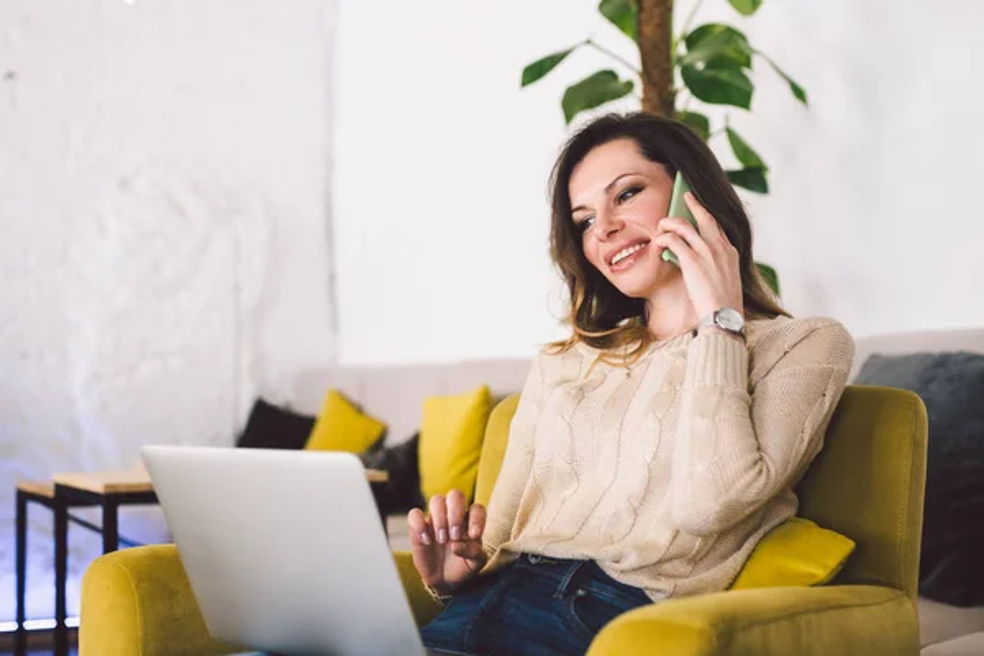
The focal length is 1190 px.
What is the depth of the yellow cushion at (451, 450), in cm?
341.2
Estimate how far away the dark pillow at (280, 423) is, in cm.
453.9
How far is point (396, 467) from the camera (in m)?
3.680
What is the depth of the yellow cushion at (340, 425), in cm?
413.7
